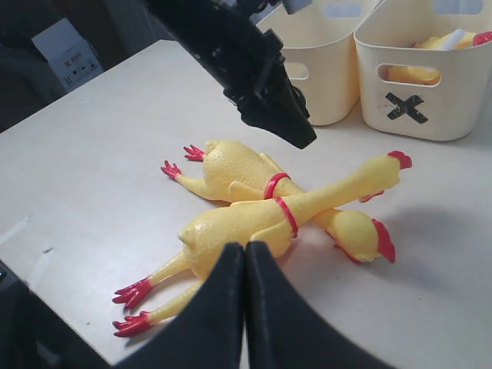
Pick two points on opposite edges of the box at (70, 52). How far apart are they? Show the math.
True size ≈ 20.3 cm
Endpoints: (50, 66), (87, 42)
Size in the image = √((87 − 50)² + (66 − 42)²) = 44 px
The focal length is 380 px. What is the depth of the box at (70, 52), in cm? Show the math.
Distance from the camera = focal length × true size ÷ size in the image = 380 × 20.3 ÷ 44 = 175.3 cm
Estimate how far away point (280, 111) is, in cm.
33.1
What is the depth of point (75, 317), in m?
0.450
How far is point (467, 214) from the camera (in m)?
0.434
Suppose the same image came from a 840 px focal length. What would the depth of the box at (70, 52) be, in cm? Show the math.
Distance from the camera = focal length × true size ÷ size in the image = 840 × 20.3 ÷ 44 = 387.5 cm
